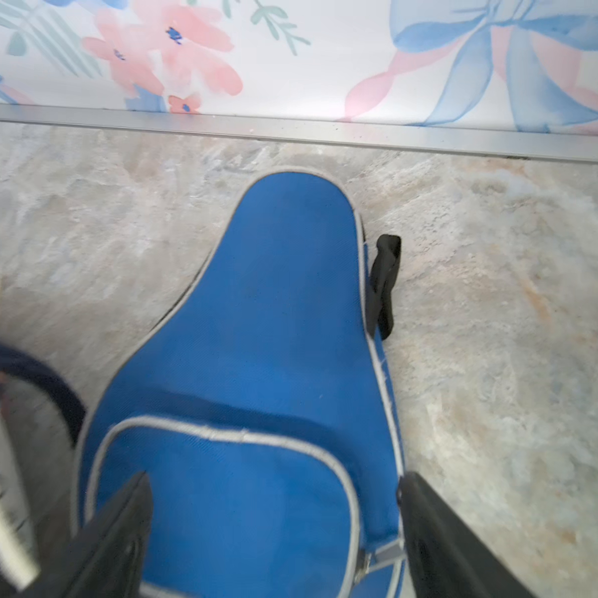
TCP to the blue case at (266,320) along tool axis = 9.9 cm
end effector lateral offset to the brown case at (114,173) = can't see any brown case
